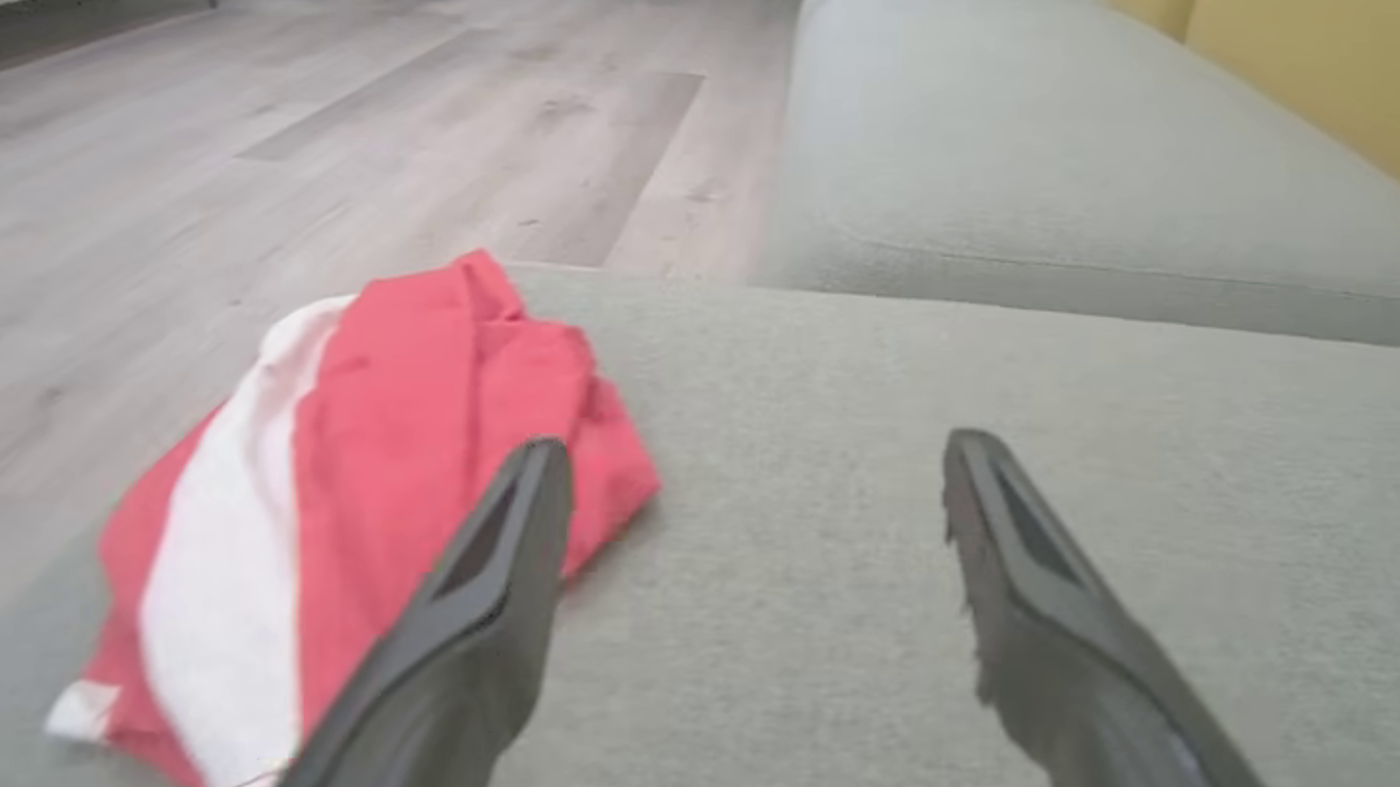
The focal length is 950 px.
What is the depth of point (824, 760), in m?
0.242
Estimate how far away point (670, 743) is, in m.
0.244
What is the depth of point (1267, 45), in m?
1.244
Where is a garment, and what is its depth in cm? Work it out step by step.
Pixel: (283, 526)
Endpoints: (53, 730), (579, 332)
Span in the image = √((579 - 53)² + (730 - 332)²) = 660 px
True span ≈ 19.7 cm
Distance from the camera = focal length × true span / span in the image = 950 × 19.7 / 660 = 28.4 cm
